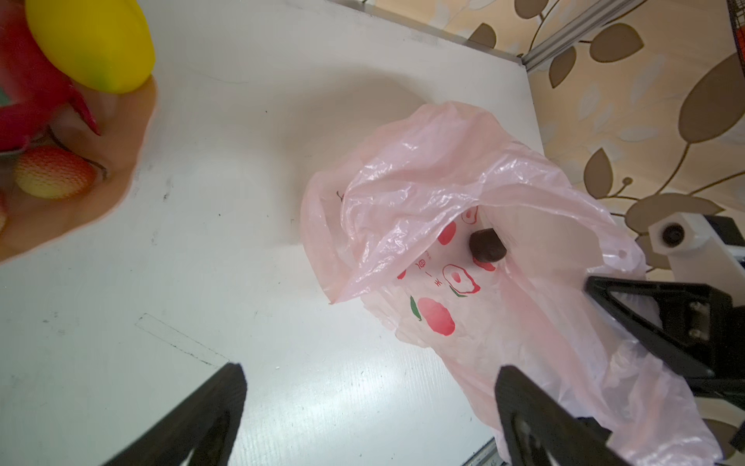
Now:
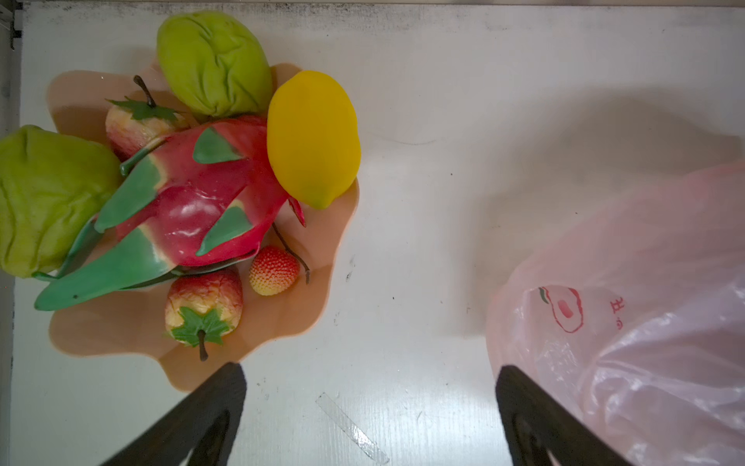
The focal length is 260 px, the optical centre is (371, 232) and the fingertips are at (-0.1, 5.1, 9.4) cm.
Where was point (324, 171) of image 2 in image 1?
[102, 43]
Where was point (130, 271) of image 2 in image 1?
out of view
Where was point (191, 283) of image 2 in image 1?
out of view
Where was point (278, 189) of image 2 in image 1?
[50, 76]
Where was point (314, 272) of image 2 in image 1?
[113, 173]
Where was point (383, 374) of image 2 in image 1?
[215, 284]
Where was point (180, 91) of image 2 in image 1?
out of view
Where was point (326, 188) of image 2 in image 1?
[107, 62]
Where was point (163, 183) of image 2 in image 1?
out of view
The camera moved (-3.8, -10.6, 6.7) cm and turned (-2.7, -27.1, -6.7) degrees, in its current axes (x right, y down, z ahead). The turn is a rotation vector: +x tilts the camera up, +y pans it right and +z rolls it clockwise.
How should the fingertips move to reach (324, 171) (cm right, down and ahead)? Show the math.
Same point in image 1: (102, 43)
Lens distortion: small, but non-square pixels can throw off triangulation
Estimated depth ≈ 15.9 cm
Right of the camera ≈ -2.9 cm
Down from the camera ≈ -3.5 cm
From the fingertips = (right, down, depth) − fingertips = (-2.9, -3.5, 15.9) − (-0.1, 5.1, 9.4) = (-2.8, -8.6, 6.5) cm
Between the fingers? no
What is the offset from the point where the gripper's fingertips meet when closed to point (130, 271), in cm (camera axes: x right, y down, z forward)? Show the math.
Same point in image 1: out of view, so can't triangulate
Estimated depth ≈ 16.3 cm
Right of the camera ≈ -15.1 cm
Down from the camera ≈ 2.2 cm
From the fingertips = (right, down, depth) − fingertips = (-15.1, 2.2, 16.3) − (-0.1, 5.1, 9.4) = (-15.0, -2.9, 6.9) cm
Between the fingers? no
